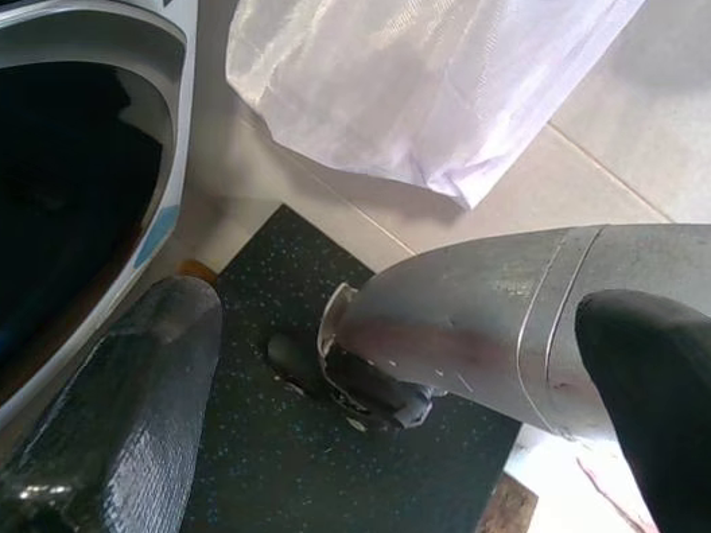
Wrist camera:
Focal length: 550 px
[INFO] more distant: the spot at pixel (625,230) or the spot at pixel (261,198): spot at pixel (261,198)
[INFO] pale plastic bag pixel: (441,42)
